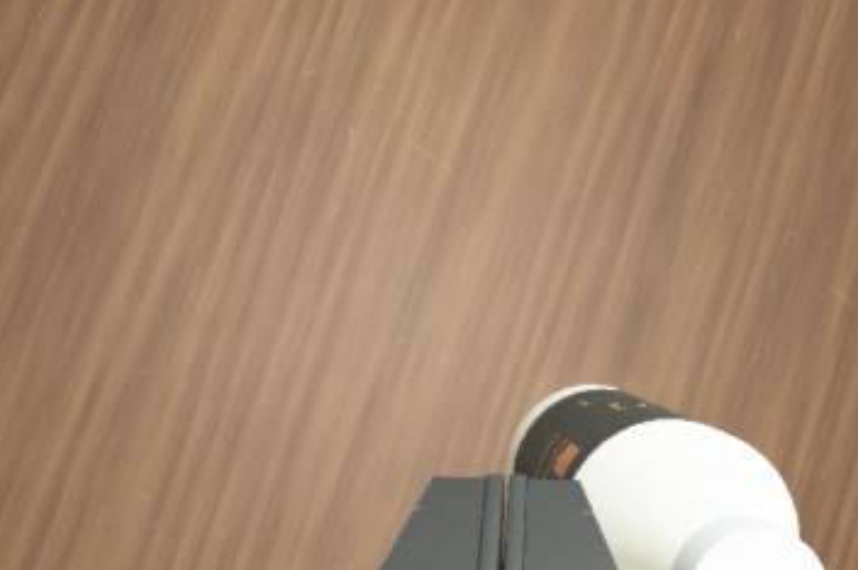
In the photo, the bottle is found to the right of the gripper.
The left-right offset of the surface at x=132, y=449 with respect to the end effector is 128 millimeters to the left.
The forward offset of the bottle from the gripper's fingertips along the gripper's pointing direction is 88 millimeters.
